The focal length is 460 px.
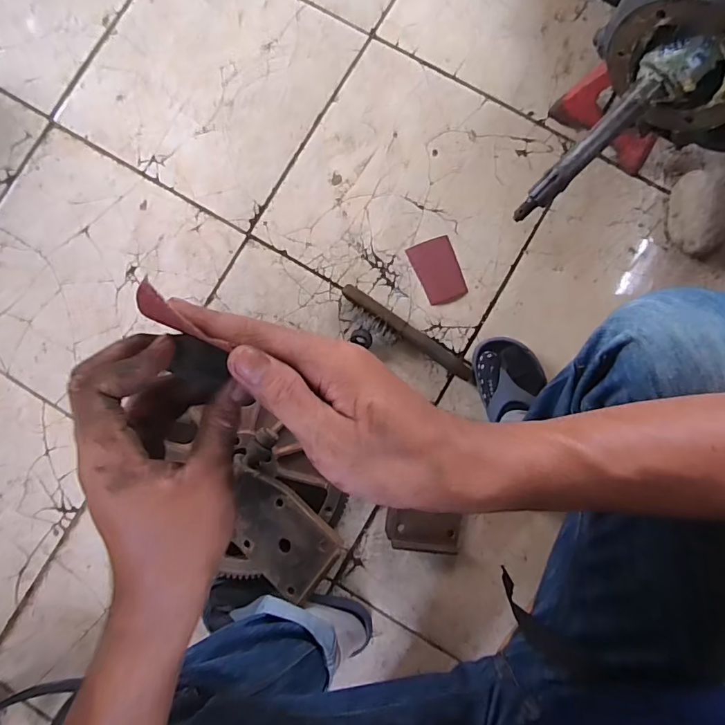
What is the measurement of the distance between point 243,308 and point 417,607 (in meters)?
0.54

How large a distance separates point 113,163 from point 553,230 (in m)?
0.74

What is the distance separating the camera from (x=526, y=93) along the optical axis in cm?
76.4

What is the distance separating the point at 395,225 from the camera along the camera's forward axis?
75.4cm

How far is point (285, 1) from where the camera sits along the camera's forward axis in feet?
2.59

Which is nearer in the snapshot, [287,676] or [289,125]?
[287,676]

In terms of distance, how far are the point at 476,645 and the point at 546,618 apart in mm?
303

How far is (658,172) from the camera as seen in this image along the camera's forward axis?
0.75m

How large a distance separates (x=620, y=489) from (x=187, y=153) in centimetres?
81.0

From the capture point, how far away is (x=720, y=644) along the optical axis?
35.0cm

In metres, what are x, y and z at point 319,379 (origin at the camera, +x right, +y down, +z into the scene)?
(-0.019, 0.008, 0.202)

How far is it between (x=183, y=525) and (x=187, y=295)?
2.006ft

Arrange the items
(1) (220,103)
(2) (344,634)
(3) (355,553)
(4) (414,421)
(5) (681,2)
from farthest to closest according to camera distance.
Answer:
(1) (220,103) → (3) (355,553) → (2) (344,634) → (5) (681,2) → (4) (414,421)

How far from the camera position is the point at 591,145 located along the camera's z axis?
0.49 m

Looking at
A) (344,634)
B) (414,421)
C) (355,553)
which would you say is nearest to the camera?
(414,421)

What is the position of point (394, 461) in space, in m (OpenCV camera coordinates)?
(0.014, 0.043, 0.200)

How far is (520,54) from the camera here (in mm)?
772

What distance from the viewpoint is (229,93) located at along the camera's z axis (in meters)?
0.78

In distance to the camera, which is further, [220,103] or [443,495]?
[220,103]

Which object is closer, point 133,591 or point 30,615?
point 133,591

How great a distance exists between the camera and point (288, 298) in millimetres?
751

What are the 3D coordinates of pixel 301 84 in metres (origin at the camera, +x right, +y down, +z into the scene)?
(-0.104, -0.473, 0.779)

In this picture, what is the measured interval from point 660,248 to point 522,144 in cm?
27.9
